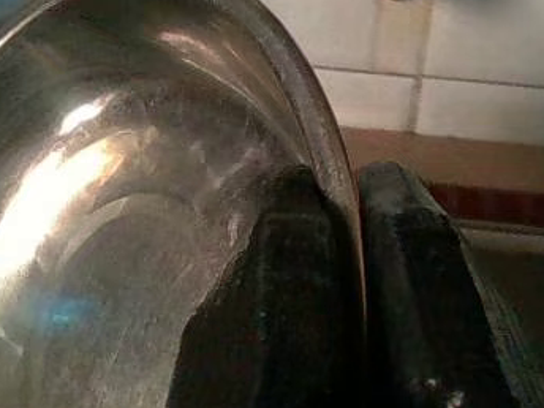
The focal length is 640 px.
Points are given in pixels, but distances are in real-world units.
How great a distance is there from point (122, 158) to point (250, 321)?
4.22 inches

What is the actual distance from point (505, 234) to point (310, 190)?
0.25 m

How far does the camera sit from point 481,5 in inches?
13.80

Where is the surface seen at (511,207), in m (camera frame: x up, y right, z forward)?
(-0.001, 0.123, 0.326)

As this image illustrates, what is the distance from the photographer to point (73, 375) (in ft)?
0.53

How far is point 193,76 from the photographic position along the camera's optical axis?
0.474ft

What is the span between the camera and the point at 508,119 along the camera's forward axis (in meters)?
0.38

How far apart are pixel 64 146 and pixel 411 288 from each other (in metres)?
0.13

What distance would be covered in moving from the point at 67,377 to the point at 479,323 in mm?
125

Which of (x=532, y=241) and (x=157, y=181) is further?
(x=532, y=241)

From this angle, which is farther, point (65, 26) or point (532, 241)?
point (532, 241)

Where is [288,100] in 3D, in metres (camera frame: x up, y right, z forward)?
(0.016, 0.002, 0.095)

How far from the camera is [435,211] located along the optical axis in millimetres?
78

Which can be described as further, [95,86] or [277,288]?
[95,86]

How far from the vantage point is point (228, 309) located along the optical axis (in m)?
0.07

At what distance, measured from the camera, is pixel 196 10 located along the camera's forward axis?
12.0 centimetres

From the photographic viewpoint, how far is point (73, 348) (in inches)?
6.38

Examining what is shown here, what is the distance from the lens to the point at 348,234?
0.08 meters

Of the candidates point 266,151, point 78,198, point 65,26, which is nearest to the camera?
point 266,151

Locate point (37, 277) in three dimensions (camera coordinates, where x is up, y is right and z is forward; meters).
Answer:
(-0.020, -0.065, 0.177)

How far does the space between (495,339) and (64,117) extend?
14.0 cm

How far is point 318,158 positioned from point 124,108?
0.09 m

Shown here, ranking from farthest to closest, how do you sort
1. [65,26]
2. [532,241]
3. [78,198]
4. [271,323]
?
[532,241], [78,198], [65,26], [271,323]
